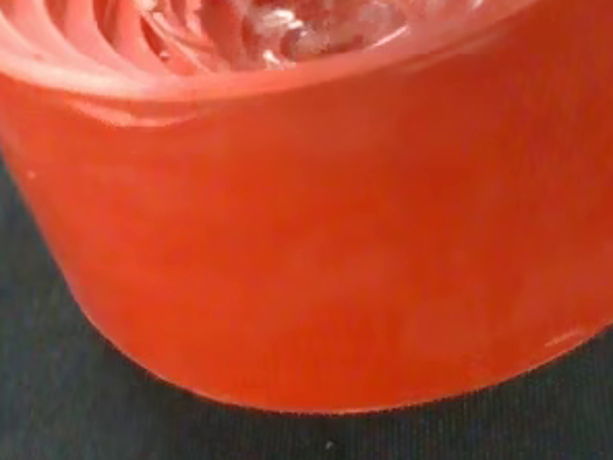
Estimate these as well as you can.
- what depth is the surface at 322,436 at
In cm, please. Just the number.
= 14.9
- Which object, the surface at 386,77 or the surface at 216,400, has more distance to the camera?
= surface at 216,400
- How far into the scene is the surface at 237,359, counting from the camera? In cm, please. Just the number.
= 14.5
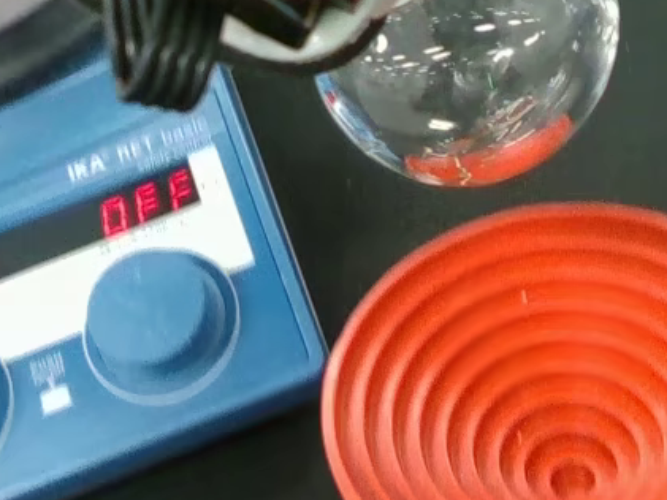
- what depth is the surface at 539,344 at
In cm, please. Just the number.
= 21.4
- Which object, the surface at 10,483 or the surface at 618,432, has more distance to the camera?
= surface at 10,483
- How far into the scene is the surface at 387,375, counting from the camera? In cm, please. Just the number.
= 20.9
